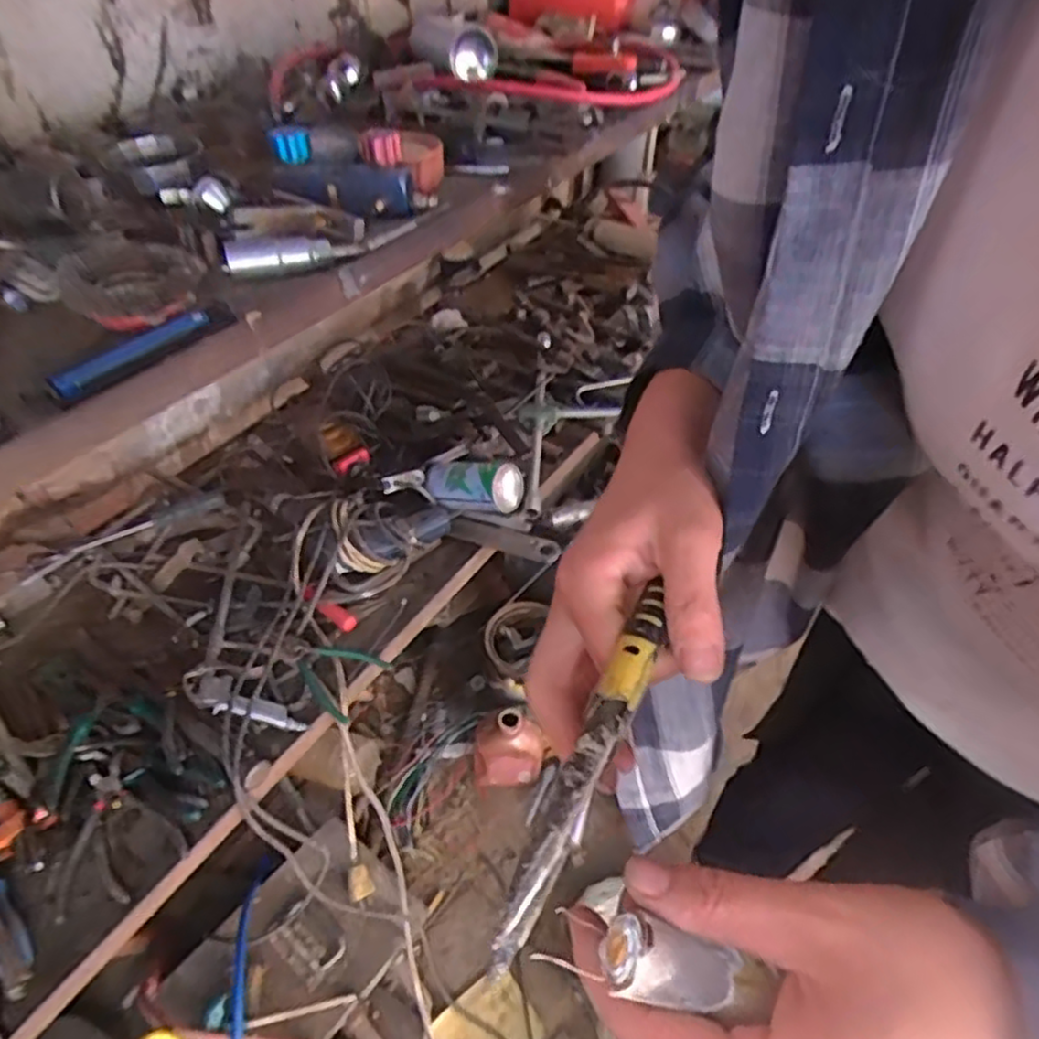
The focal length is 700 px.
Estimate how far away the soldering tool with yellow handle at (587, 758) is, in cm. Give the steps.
Edge pixels: (664, 607), (491, 956)
Actual size across the view ≈ 13.1 cm
Size in the image = √((664 - 491)² + (956 - 607)²) = 390 px
Distance from the camera = focal length · actual size / size in the image = 700 · 13.1 / 390 = 23.5 cm
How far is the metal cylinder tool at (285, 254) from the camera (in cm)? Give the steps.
Edge pixels: (223, 258), (334, 254)
Actual size across the view ≈ 8.4 cm
Size in the image = √((334 - 223)² + (258 - 254)²) = 111 px
Distance from the camera = focal length · actual size / size in the image = 700 · 8.4 / 111 = 53.0 cm
